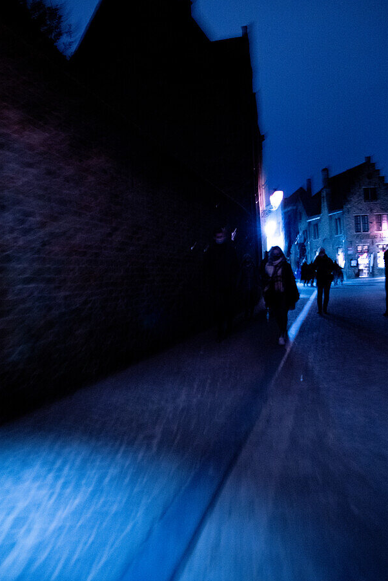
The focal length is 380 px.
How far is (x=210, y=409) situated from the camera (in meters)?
4.05

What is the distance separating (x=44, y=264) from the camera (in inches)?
179

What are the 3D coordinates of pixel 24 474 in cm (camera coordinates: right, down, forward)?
(-121, 132, 285)

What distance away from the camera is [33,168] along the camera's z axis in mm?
4364

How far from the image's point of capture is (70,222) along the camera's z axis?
497cm

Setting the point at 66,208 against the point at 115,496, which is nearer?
the point at 115,496

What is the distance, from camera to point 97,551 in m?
2.03

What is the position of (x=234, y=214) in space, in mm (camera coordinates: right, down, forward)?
(1544, -2880, 14329)

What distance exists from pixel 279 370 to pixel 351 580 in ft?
12.4

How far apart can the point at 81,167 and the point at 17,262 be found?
1.71 m

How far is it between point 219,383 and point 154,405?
1.04 m

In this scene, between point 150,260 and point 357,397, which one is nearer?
point 357,397

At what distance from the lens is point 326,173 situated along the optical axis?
5125 centimetres

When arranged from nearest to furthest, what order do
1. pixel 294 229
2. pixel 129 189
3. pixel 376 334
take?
pixel 129 189
pixel 376 334
pixel 294 229

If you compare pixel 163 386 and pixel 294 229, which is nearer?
pixel 163 386

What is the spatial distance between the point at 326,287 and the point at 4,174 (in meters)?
10.3

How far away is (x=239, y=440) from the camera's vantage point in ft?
10.7

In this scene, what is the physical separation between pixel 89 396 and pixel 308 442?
2.64 m

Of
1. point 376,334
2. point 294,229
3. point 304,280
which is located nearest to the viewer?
point 376,334

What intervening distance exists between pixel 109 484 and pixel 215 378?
2.69m

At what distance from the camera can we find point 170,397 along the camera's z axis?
4508 millimetres

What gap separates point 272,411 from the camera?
389 centimetres

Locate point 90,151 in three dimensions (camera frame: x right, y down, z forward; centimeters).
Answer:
(-144, -193, 533)
